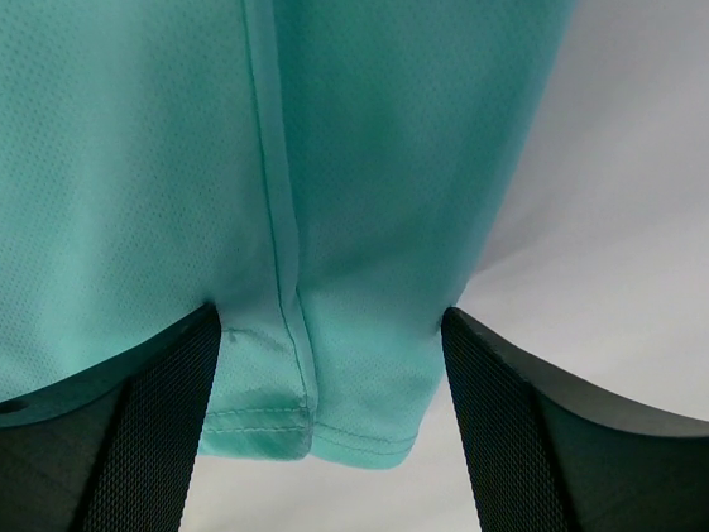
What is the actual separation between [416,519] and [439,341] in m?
0.178

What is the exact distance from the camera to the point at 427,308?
0.509 ft

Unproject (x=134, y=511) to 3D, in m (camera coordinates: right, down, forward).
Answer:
(-0.039, 0.043, 0.086)

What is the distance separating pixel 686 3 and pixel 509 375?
0.284ft

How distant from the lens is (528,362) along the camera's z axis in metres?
0.098

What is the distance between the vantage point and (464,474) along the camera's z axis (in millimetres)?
256

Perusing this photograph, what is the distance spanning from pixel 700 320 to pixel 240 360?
0.545ft

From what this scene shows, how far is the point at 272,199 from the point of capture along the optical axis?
126mm

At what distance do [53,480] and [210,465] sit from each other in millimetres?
174

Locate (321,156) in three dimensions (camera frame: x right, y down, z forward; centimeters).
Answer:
(-0.8, -2.7, 12.2)

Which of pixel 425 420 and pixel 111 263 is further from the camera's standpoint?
pixel 425 420

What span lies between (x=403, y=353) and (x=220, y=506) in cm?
15.5

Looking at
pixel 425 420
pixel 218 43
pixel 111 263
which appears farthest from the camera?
pixel 425 420

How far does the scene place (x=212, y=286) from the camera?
0.136m

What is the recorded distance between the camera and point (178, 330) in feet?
0.379

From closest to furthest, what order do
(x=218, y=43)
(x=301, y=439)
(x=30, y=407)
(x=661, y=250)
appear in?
1. (x=30, y=407)
2. (x=218, y=43)
3. (x=661, y=250)
4. (x=301, y=439)

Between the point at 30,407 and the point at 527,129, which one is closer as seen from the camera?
the point at 30,407

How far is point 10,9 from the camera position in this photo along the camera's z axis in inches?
3.62

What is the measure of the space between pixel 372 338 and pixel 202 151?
0.077 m

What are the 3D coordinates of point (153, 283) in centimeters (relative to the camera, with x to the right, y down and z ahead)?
(-5.4, 0.5, 13.2)

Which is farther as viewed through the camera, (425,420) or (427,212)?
(425,420)

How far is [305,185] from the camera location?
126 millimetres

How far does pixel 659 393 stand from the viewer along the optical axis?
22.0 cm
